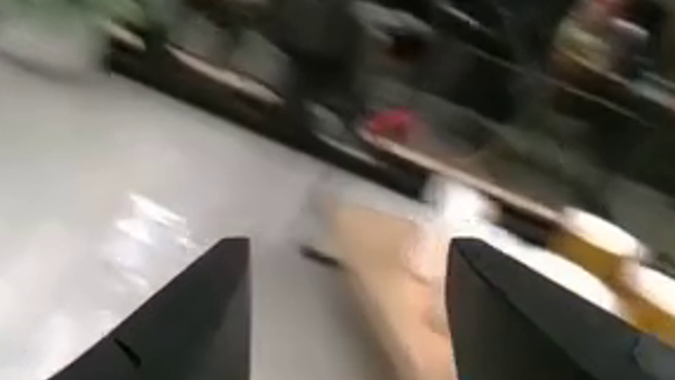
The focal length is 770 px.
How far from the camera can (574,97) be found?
410.8 cm

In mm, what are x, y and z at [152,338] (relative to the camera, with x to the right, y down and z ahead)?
(-18, 14, 74)

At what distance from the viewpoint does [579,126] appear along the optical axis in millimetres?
4156

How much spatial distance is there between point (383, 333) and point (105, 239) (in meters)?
0.181

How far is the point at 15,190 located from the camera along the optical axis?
47.6cm

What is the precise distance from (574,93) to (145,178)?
3829 mm

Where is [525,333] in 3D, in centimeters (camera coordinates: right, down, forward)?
(1.9, 1.5, 8.2)

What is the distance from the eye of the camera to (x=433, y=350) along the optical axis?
427 mm

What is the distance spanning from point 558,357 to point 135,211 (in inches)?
18.62

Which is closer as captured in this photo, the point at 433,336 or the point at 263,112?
the point at 433,336

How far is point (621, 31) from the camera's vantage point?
4.010 m

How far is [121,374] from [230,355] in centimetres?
1.8

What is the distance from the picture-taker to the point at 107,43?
2.468ft

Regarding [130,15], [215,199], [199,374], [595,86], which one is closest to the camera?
[199,374]

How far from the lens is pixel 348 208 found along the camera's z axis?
1.845 ft

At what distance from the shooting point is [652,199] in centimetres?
419.0

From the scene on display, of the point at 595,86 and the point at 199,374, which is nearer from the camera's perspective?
the point at 199,374

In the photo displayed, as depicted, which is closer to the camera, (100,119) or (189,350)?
(189,350)

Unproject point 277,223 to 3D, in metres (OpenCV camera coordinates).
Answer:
(-0.048, 0.025, 0.606)

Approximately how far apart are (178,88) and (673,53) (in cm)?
381.5

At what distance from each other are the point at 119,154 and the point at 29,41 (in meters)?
0.144

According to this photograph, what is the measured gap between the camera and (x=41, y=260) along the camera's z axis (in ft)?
1.387

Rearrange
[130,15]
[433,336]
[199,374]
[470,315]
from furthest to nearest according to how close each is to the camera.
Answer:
[130,15]
[433,336]
[470,315]
[199,374]
